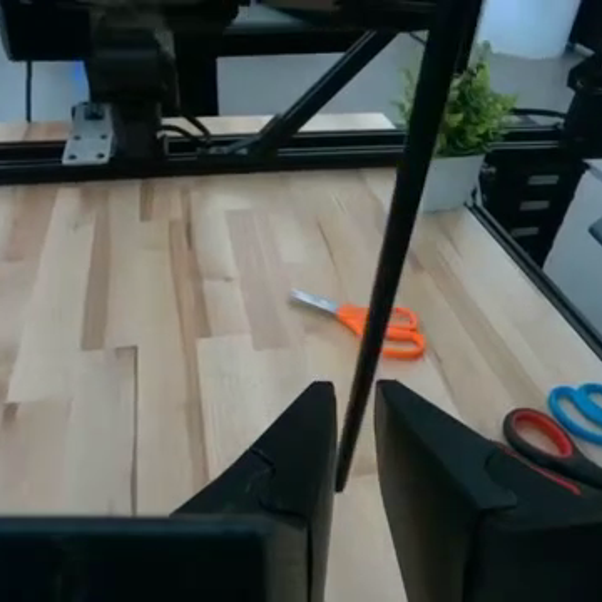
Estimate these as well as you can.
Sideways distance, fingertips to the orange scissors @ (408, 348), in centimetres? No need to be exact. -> Right by 7 cm.
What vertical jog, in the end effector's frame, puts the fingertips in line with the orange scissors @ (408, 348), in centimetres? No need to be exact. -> Down by 13 cm.
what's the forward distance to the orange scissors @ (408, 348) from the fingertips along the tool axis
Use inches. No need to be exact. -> Around 12 in.
